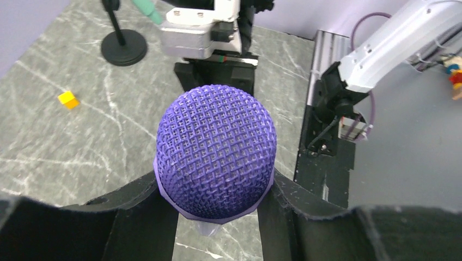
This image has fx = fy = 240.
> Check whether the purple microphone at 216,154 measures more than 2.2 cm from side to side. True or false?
true
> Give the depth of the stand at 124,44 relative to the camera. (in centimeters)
Roughly 59.1 cm from the viewpoint.
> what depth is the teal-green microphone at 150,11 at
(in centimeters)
50.5 cm, roughly.
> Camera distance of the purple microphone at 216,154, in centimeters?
I'd say 8.2 cm.
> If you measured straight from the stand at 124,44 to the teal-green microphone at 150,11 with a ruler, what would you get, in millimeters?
134 mm
